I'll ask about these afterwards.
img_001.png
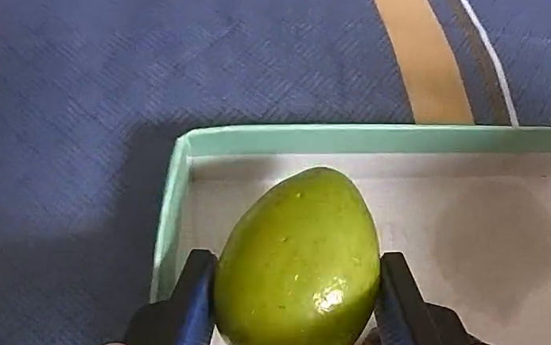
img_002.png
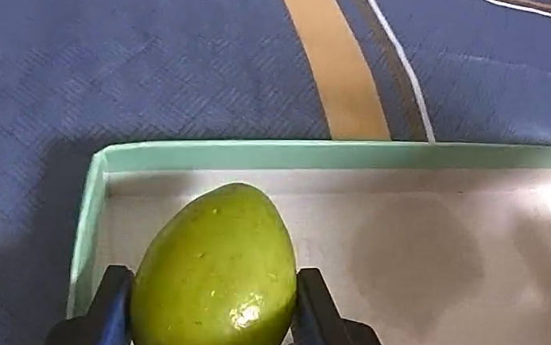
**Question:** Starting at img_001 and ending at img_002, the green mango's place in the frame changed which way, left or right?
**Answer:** left

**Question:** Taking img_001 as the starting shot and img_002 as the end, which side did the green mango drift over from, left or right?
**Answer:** right

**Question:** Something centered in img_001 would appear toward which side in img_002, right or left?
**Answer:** left

